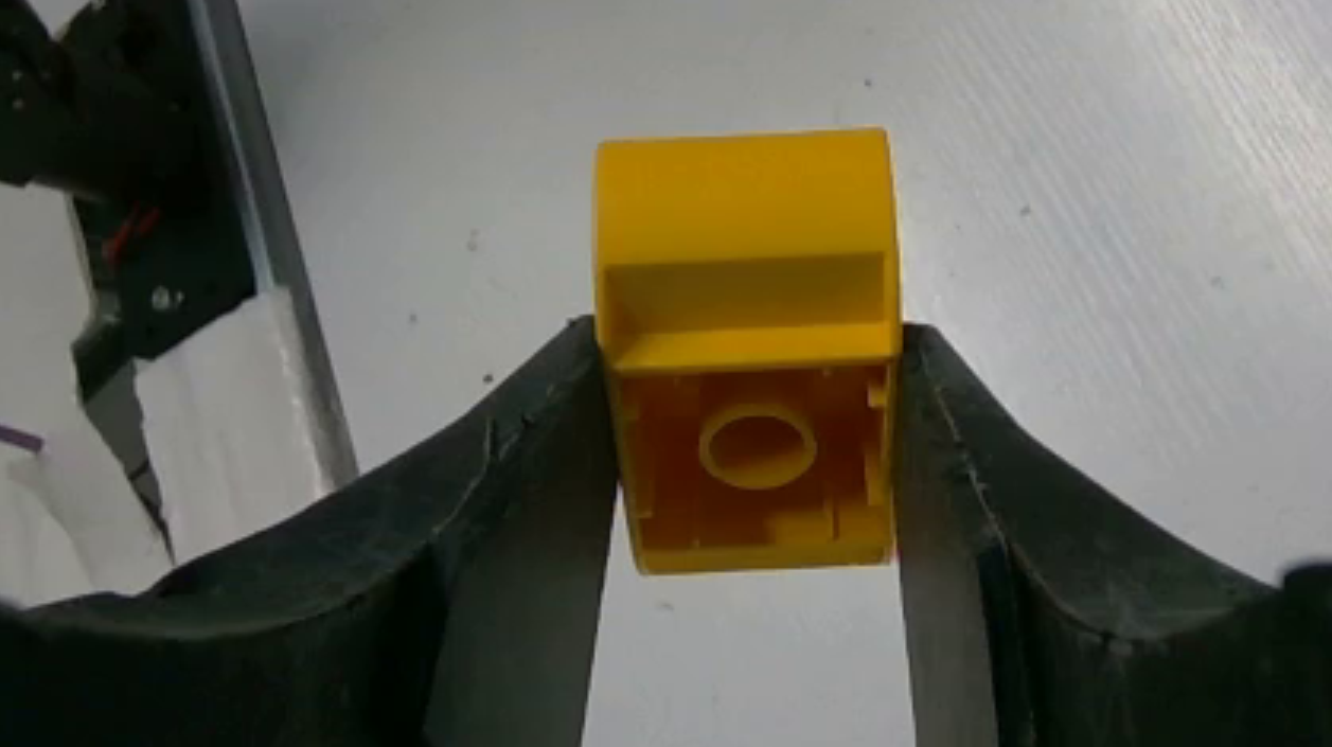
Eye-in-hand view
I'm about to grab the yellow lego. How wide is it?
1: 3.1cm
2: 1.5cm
1

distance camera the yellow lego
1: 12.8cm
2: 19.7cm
1

